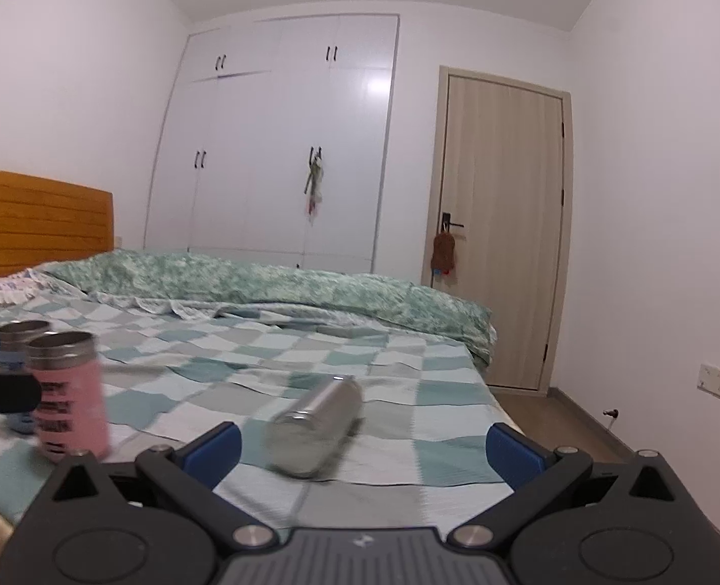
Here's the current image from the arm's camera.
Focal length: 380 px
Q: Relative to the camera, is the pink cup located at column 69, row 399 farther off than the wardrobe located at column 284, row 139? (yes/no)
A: no
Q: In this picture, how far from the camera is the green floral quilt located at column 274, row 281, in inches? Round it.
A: I'd say 46in.
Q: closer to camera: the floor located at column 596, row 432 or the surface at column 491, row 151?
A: The floor located at column 596, row 432 is closest.
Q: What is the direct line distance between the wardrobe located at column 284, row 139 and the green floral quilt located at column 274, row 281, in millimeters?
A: roughly 1540mm
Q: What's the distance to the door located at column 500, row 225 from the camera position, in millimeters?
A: 2193mm or so.
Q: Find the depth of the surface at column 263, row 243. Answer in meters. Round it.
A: It's about 2.38m away.
